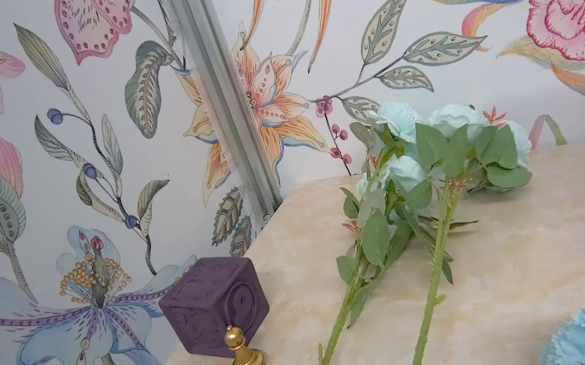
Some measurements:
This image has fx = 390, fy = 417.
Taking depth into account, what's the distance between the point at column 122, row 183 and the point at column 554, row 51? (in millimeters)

467 mm.

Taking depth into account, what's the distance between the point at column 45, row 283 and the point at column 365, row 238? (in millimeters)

256 mm.

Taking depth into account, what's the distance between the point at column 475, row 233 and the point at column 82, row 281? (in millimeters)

352 mm.

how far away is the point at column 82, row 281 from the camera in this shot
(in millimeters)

362 mm.

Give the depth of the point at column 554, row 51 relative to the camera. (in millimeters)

398 mm.

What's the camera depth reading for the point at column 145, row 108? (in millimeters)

453 mm.

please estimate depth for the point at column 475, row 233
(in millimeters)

341 mm.

